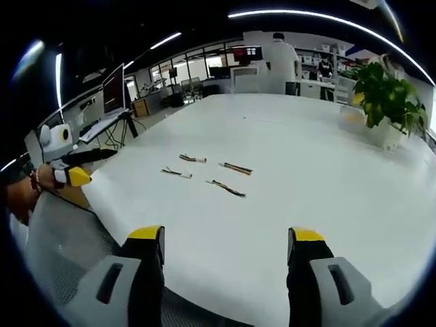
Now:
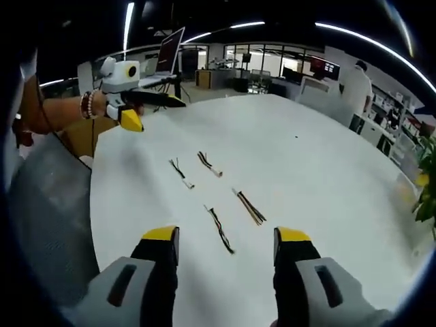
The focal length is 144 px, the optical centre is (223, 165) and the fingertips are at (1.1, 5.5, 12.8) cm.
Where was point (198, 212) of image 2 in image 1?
[204, 187]
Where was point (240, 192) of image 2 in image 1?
[225, 163]
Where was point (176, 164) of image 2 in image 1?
[168, 170]
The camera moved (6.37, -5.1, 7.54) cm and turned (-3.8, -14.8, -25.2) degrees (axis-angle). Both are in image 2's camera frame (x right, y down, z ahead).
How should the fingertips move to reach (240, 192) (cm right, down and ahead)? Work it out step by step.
In image 1: (225, 163)
Lens distortion: small
With the camera's turn undone = (225, 163) rotated by (3.8, 14.8, 25.2) degrees = (265, 163)
Disparity in y = 163 - 192 = -29 px
Pixels from centre = 163 - 165 = -2 px
Depth = (focal length * move down - pixels from centre * move ahead) / disparity = (144 * (-5.1) - (-2) * 7.54) / (-29) = (-734.4 - (-15.08)) / (-29) = -719.32 / (-29) = 24.8 cm
Right of the camera = (x - centre x) * depth / focal length = (240 - 223) * 24.8 / 144 = 2.9 cm
Down from the camera = (y - centre y) * depth / focal length = (192 - 165) * 24.8 / 144 = 4.7 cm
Offset = (right, down, depth) - fingertips = (2.9, 4.7, 24.8) - (1.1, 5.5, 12.8) = (1.8, -0.8, 12.0) cm
Between the fingers? no
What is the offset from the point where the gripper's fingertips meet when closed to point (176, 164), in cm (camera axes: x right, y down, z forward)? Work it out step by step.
In image 1: (168, 170)
Lens distortion: small
With the camera's turn undone = (168, 170) rotated by (3.8, 14.8, 25.2) degrees = (211, 146)
Disparity in x = 211 - 176 = 35 px
Pixels from centre = 211 - 223 = -12 px
Depth = (focal length * move right - pixels from centre * move ahead) / disparity = (144 * 6.37 - (-12) * 7.54) / 35 = (917.28 - (-90.48)) / 35 = 1007.76 / 35 = 28.8 cm
Right of the camera ≈ -9.9 cm
Down from the camera ≈ -0.1 cm
Offset = (right, down, depth) - fingertips = (-9.9, -0.1, 28.8) - (1.1, 5.5, 12.8) = (-11.0, -5.6, 16.0) cm
Between the fingers? no
